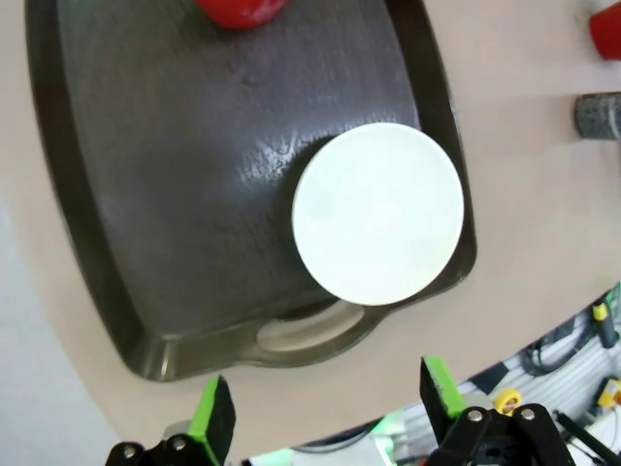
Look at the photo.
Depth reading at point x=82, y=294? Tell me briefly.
Somewhere near 9.0 in.
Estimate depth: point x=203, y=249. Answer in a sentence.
I'd estimate 9.7 in.
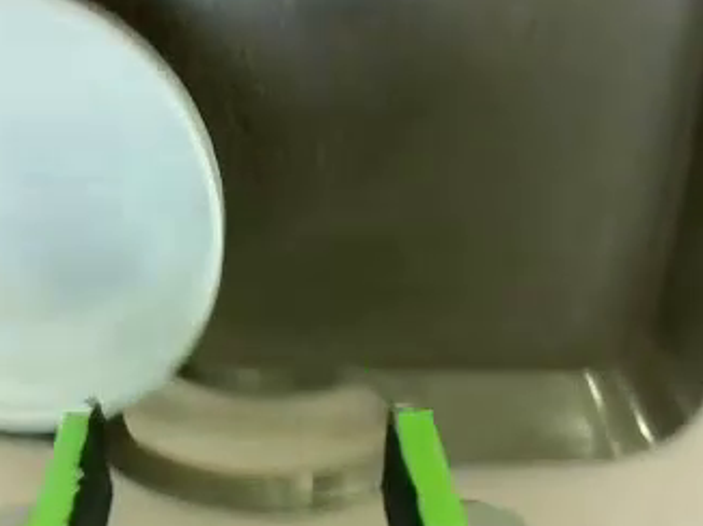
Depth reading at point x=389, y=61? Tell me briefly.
Somewhere near 7.9 in.
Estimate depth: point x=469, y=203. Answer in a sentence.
I'd estimate 8.8 in.
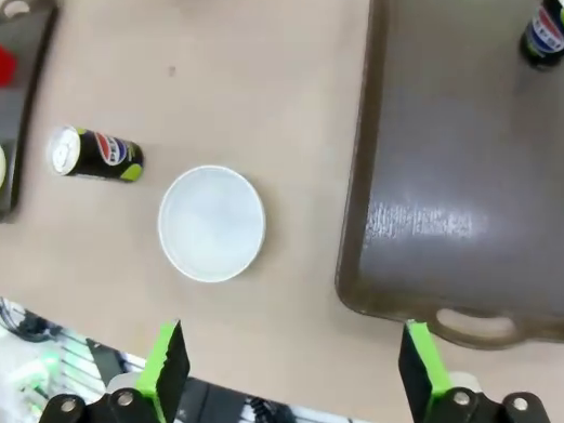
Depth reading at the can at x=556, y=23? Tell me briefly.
Somewhere near 9.7 in.
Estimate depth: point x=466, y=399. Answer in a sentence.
I'd estimate 3.5 in.
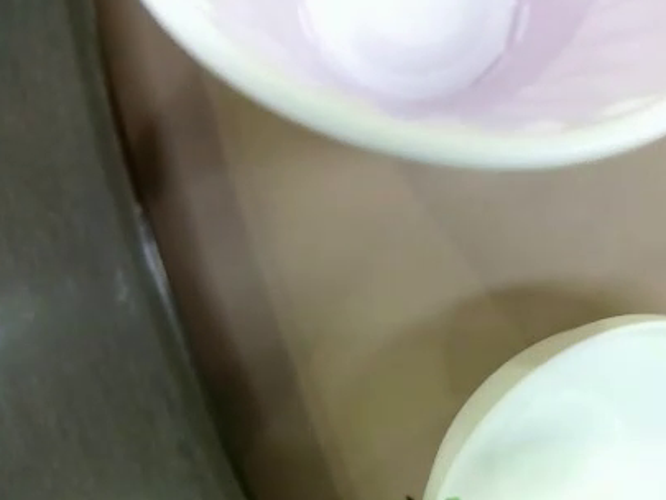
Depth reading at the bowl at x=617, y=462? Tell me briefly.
Somewhere near 5.9 in.
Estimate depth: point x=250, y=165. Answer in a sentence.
I'd estimate 6.6 in.
